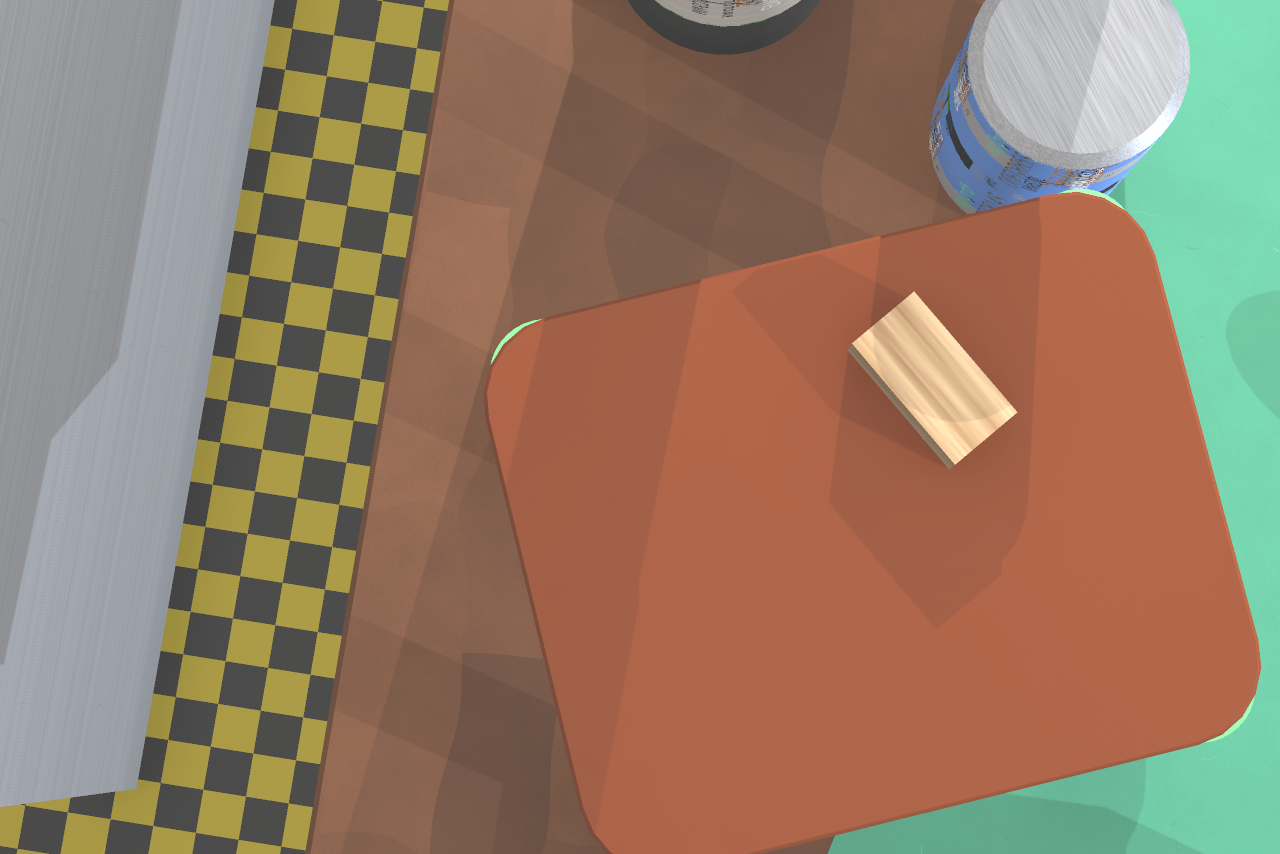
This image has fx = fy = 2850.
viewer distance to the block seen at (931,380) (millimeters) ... 733
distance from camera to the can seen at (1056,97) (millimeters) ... 841
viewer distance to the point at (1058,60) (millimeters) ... 842
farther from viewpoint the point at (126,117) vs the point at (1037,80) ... point at (126,117)
